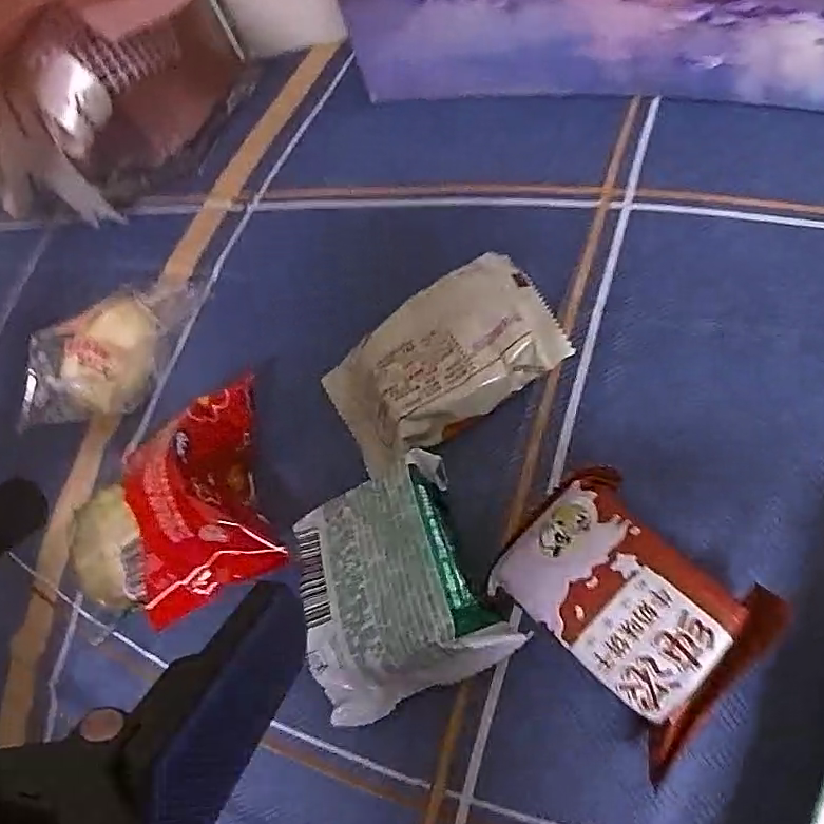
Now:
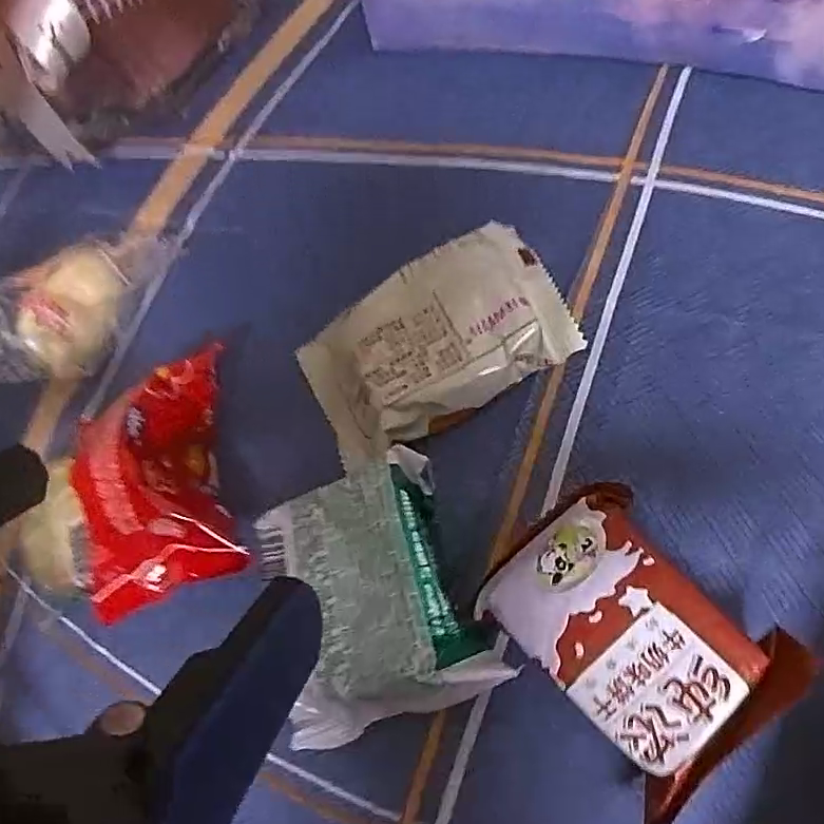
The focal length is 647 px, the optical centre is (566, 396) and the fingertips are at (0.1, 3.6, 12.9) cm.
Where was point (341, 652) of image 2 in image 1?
[372, 627]
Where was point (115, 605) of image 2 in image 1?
[166, 611]
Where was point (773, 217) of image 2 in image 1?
[739, 227]
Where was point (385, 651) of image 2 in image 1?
[410, 623]
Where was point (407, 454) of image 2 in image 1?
[423, 455]
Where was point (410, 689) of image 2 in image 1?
[433, 657]
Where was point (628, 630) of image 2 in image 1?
[620, 591]
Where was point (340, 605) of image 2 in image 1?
[370, 587]
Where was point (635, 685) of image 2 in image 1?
[629, 639]
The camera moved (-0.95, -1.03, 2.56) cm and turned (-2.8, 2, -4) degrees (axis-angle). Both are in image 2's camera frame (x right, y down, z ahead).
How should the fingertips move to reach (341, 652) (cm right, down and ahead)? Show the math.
Same point in image 1: (372, 627)
Lens distortion: too large to triangulate
Depth: about 14.4 cm
Right of the camera: about -5.6 cm
Down from the camera: about 6.3 cm
From the fingertips = (right, down, depth) - fingertips = (-5.6, 6.3, 14.4) - (0.1, 3.6, 12.9) = (-5.7, 2.7, 1.5) cm
Would closing now pinch that exact spot? no
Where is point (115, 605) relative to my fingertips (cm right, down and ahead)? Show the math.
Same point in image 1: (166, 611)
Lens distortion: too large to triangulate
Depth: about 16.4 cm
Right of the camera: about -14.6 cm
Down from the camera: about 6.8 cm
From the fingertips = (right, down, depth) - fingertips = (-14.6, 6.8, 16.4) - (0.1, 3.6, 12.9) = (-14.7, 3.2, 3.5) cm
Would closing now pinch that exact spot? no
